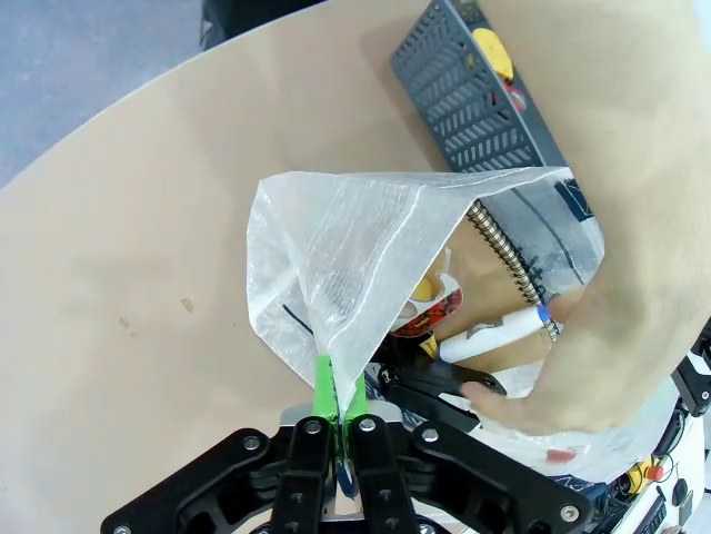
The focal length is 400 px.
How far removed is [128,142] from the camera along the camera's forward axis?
0.995 ft

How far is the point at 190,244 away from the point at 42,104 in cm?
121.9

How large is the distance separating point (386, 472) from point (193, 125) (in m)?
0.333

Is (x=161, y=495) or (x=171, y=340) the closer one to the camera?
(x=161, y=495)

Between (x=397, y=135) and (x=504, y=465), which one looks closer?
(x=504, y=465)

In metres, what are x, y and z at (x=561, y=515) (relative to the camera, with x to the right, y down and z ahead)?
(0.044, 0.052, 0.067)

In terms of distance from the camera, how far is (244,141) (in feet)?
1.111

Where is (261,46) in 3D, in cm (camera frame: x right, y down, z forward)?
(-9.0, -21.8, 34.0)

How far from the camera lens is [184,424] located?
321mm

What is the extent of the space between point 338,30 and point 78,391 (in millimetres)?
430

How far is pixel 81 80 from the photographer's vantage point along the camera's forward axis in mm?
1003

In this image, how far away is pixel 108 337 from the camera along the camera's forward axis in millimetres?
300

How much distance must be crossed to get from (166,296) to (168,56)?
1.168m

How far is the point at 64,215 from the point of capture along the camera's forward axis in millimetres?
285

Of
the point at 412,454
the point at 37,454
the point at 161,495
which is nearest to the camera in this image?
the point at 161,495

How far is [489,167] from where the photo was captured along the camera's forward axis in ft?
1.139

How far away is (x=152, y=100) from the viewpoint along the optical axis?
12.16 inches

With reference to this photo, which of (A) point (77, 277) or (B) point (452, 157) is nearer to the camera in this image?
(A) point (77, 277)

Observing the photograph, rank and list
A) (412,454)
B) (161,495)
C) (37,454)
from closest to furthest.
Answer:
(161,495) < (412,454) < (37,454)

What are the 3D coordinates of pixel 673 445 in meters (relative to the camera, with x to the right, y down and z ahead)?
(0.783, 0.425, 0.698)

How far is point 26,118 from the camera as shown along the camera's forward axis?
3.082 feet

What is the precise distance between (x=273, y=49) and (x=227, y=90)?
2.52 inches

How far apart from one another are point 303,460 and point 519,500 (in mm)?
51
